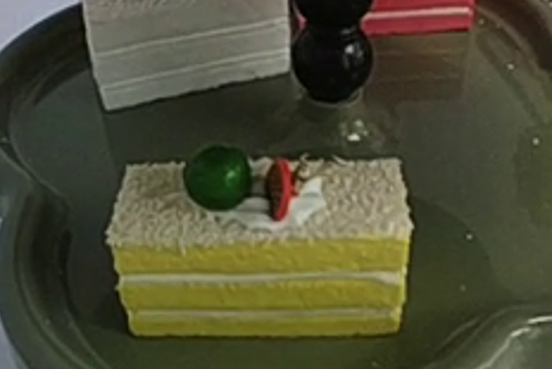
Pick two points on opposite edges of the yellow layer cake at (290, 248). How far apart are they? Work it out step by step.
Physical size ≈ 6.4 cm
Edge pixels: (113, 251), (408, 247)
Size in pixels = √((408 − 113)² + (251 − 247)²) = 295 px
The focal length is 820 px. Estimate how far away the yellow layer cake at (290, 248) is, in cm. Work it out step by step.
Distance = focal length × physical size ÷ size in pixels = 820 × 6.4 ÷ 295 = 17.8 cm
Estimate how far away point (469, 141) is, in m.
0.240
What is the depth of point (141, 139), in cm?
25.8
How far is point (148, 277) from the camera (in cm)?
18.3
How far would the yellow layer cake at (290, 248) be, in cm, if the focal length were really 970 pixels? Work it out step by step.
Distance = focal length × physical size ÷ size in pixels = 970 × 6.4 ÷ 295 = 21.0 cm
